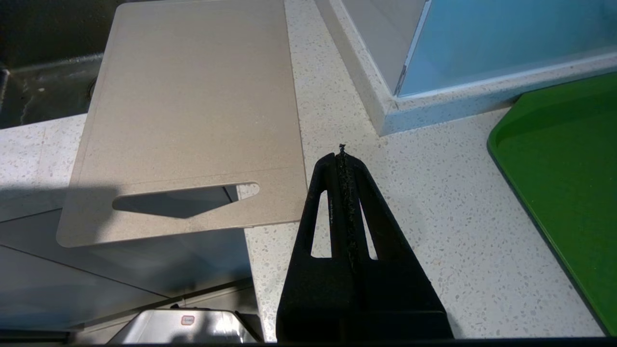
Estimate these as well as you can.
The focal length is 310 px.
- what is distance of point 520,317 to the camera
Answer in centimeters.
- 26.2 centimeters
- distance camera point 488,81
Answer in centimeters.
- 33.1 centimeters
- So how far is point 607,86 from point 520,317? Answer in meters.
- 0.292 meters
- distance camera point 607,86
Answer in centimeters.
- 35.1 centimeters
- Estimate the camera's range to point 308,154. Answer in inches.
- 13.3 inches
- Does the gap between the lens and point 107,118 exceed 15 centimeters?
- yes
